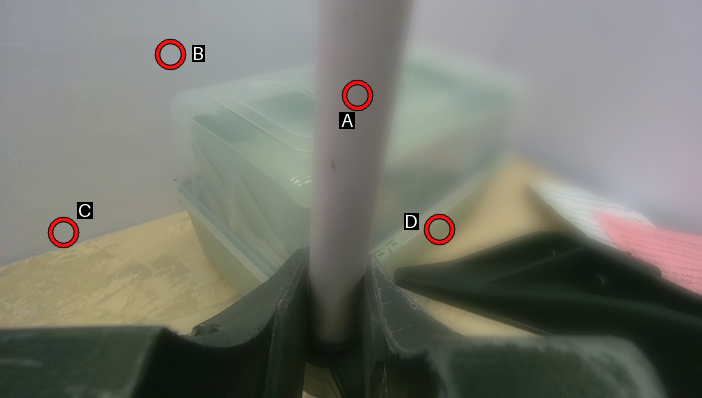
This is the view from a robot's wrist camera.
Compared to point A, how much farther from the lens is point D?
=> around 39.4 centimetres
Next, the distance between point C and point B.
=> around 25.0 centimetres
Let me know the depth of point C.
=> around 42.6 centimetres
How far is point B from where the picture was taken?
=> around 40.5 centimetres
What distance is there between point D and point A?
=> around 41.4 centimetres
